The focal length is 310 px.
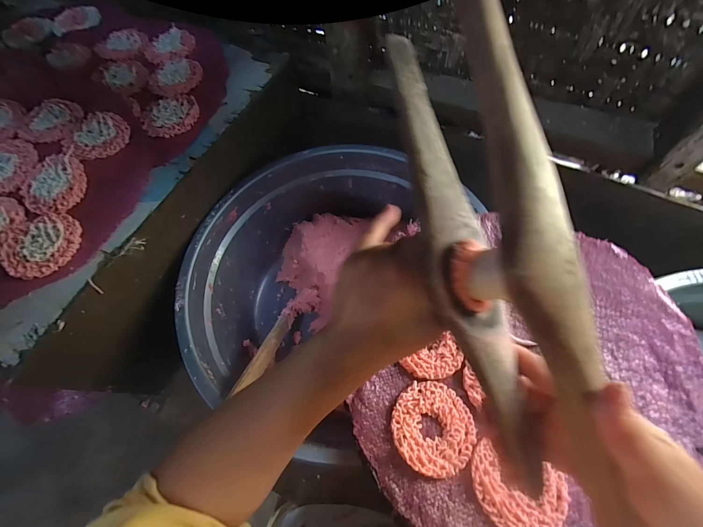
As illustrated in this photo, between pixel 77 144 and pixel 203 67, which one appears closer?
pixel 77 144

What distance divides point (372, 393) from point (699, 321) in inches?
19.03

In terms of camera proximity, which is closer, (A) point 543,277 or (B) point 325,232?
(A) point 543,277

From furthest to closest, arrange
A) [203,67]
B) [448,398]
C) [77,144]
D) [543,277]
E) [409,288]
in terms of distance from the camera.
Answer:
[203,67], [77,144], [448,398], [409,288], [543,277]

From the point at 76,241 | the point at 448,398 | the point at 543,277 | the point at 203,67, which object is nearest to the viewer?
the point at 543,277

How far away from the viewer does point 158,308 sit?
0.430 metres

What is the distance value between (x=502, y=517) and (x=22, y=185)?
62.8cm

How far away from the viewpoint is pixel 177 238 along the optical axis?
0.403 meters

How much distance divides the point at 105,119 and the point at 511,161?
49.1 centimetres

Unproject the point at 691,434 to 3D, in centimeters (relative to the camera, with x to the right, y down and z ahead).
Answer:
(31.6, 15.9, 29.0)

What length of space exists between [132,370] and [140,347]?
3.4 cm

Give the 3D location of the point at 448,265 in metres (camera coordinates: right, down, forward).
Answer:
(0.057, 0.001, 0.182)

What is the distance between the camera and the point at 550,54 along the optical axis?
19.39 inches

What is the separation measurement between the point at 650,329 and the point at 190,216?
1.791 feet

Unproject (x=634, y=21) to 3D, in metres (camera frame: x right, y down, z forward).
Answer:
(0.380, -0.325, 0.419)

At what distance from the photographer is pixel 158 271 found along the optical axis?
0.399 metres

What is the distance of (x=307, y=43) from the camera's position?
64.4cm

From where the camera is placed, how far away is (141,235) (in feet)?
1.172

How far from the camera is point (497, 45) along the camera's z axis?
151mm

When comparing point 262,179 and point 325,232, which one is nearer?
point 262,179

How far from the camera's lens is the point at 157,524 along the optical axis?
18.9 cm

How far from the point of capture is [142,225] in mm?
355

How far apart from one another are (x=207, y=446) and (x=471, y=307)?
0.206 meters
